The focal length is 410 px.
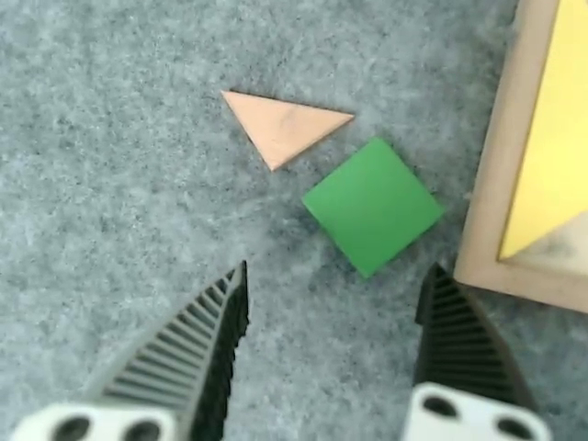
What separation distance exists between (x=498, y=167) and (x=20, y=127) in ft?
0.598

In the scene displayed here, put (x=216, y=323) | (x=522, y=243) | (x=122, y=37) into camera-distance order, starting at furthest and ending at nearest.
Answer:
(x=122, y=37) → (x=522, y=243) → (x=216, y=323)

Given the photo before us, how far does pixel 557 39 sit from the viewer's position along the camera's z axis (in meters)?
0.135

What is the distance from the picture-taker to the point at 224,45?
0.515 ft

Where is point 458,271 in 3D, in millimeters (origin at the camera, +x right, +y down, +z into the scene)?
(56, 16, 142)

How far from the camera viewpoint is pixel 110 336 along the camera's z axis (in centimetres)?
16.4

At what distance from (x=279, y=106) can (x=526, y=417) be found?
116mm

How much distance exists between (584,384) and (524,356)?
0.87 inches

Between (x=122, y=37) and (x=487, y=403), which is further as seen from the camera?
(x=122, y=37)

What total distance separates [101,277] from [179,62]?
0.088m

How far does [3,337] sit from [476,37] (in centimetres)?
21.7

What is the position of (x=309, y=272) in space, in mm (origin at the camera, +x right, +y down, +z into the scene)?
(5, 18, 154)

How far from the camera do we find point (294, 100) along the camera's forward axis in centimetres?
15.6

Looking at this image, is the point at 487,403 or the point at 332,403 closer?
the point at 487,403

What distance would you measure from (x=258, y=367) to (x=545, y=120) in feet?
0.431

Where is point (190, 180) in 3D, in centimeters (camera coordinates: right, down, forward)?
(-4.0, -1.6, 15.9)

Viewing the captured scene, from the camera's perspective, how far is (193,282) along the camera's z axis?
16.0cm

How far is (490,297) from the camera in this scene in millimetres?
143

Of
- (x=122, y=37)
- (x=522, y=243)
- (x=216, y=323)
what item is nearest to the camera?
(x=216, y=323)

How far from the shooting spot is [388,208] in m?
0.141

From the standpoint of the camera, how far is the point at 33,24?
0.554 feet

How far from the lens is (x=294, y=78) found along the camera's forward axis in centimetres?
15.6
